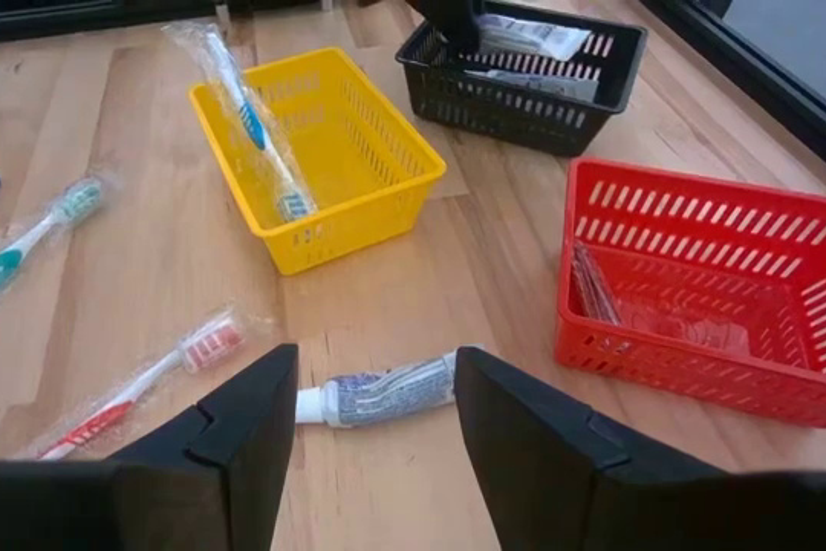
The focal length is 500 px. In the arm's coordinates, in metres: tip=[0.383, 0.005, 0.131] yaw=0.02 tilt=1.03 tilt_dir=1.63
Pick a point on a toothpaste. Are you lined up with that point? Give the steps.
Toothpaste: pixel (363, 398)
Going straight down, the gripper lands at: (381, 519)
Gap right in the image: about -0.007 m
Gap up in the image: about 0.049 m
Image right, in the arm's axes = (cos(yaw), sin(yaw)) = (cos(0.02), sin(0.02)) = (1.000, 0.020)
Image up, in the arm's axes = (-sin(yaw), cos(yaw)) = (-0.020, 1.000)
Move = gap right * image right + gap up * image up = -0.007 * (1.000, 0.020) + 0.049 * (-0.020, 1.000) = (-0.008, 0.049) m
Goal = tip + move = (0.383, 0.005) + (-0.008, 0.049) = (0.375, 0.054) m
Distance to move = sqrt((-0.008)^2 + 0.049^2) = 0.050 m
Lined up (within 0.02 m)? 0.050 >= 0.02, so no
